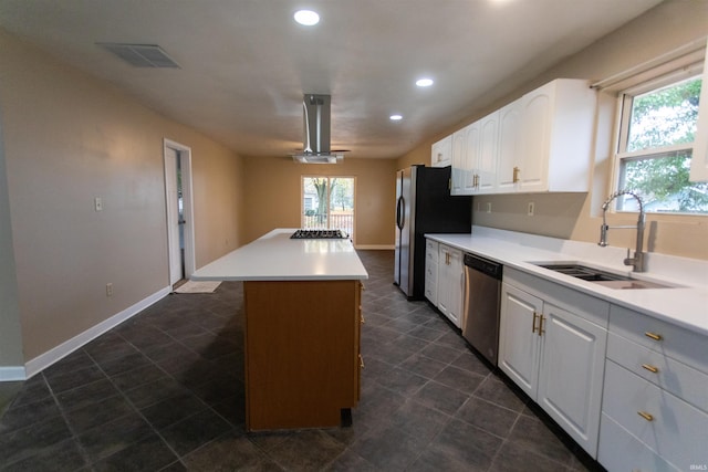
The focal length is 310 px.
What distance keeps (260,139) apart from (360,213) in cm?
339

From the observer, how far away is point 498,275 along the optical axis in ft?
7.44

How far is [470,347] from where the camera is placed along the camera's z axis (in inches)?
109

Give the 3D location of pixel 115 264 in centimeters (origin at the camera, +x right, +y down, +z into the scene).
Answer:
(-241, 29, 315)

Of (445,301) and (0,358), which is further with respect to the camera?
(445,301)

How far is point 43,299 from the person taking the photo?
2.37 m

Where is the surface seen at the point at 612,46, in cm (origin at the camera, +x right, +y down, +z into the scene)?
(174, -127, 210)

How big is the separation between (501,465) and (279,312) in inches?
52.8

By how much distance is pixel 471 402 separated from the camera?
79.1 inches

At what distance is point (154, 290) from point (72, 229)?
148 centimetres

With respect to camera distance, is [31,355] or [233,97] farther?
[233,97]

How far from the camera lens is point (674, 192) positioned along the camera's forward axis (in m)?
1.78

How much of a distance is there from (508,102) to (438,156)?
47.1 inches

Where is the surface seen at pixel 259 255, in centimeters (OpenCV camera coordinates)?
(-67, 14, 222)

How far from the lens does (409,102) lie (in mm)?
3576

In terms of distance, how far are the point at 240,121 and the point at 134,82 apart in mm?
1525

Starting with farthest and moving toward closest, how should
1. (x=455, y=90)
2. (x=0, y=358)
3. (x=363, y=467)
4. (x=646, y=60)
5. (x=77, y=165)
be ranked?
(x=455, y=90) > (x=77, y=165) > (x=0, y=358) > (x=646, y=60) > (x=363, y=467)

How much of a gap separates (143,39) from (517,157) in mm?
2965

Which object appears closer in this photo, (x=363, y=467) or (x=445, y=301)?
(x=363, y=467)

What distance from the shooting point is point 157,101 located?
139 inches

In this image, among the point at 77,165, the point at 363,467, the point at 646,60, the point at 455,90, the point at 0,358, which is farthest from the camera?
the point at 455,90

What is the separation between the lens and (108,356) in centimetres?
254

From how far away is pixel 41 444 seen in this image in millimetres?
1618
